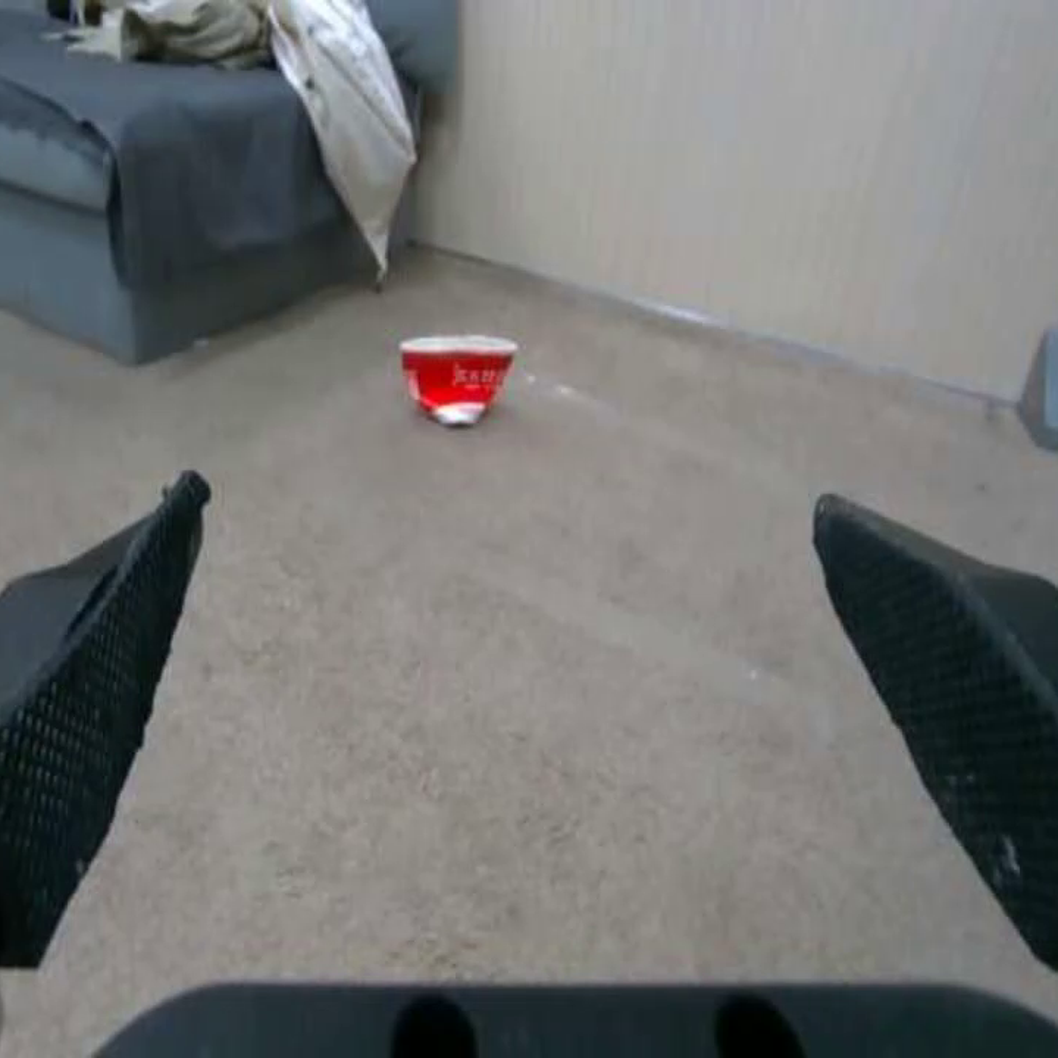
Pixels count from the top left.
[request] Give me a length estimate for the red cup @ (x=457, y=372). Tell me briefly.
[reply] The real-world length of the red cup @ (x=457, y=372) comes to approximately 5.0in.
